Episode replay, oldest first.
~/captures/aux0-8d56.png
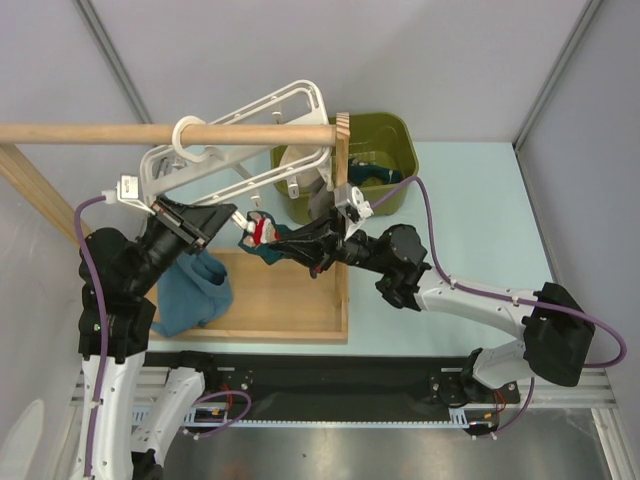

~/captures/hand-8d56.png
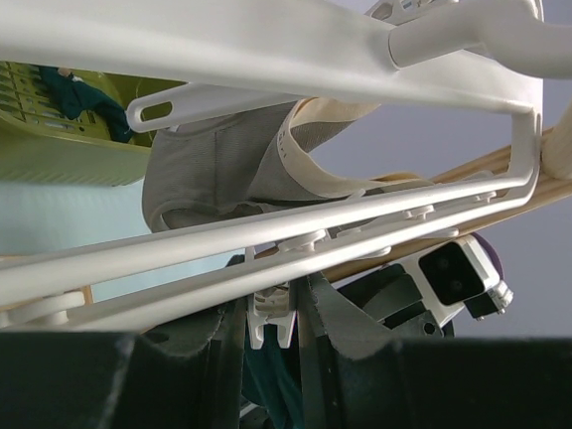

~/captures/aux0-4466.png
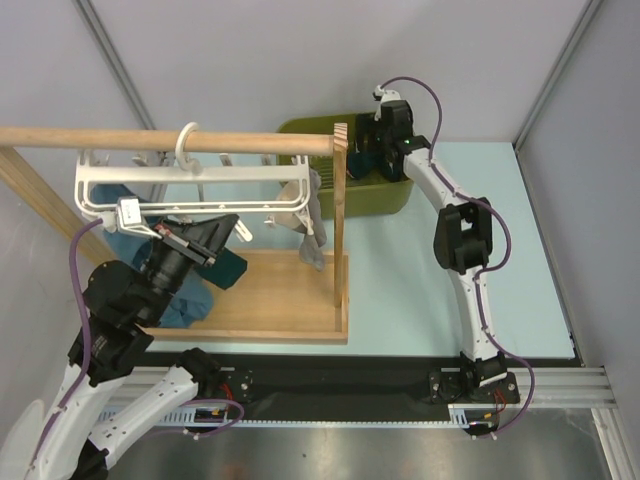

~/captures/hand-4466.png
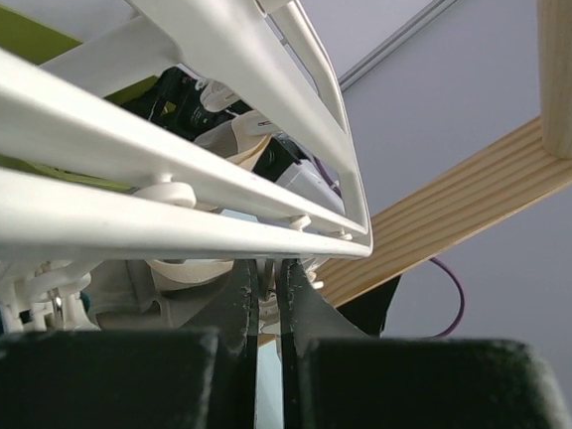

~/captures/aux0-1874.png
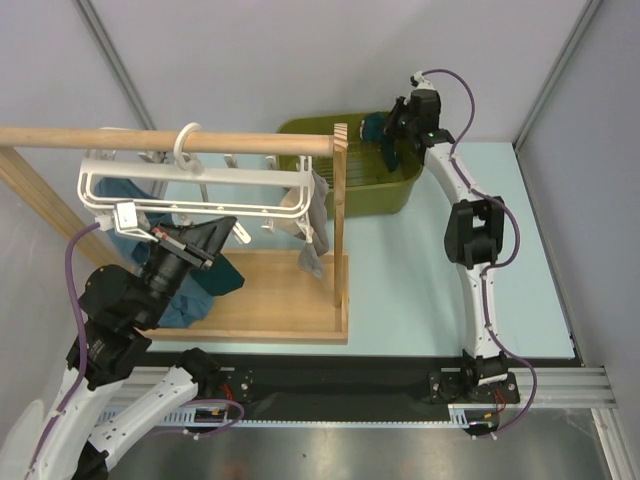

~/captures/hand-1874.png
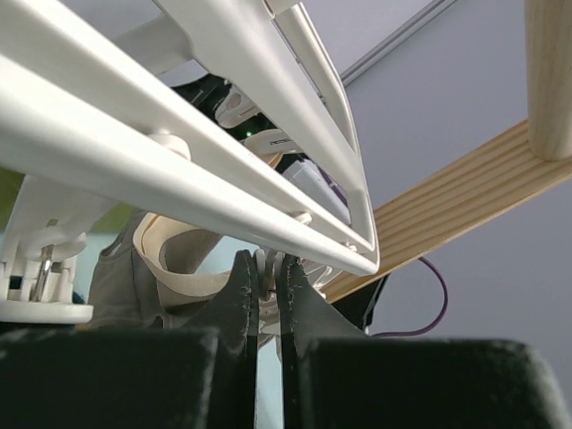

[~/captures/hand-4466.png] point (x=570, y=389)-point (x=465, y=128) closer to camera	point (x=570, y=389)
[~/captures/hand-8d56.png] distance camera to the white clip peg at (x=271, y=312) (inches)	5.2
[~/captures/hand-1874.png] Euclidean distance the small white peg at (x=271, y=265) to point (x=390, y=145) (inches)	32.2
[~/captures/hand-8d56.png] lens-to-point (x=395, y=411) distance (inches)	1.6
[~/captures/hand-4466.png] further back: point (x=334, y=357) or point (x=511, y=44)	point (x=511, y=44)
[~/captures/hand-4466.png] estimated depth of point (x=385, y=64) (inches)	36.2
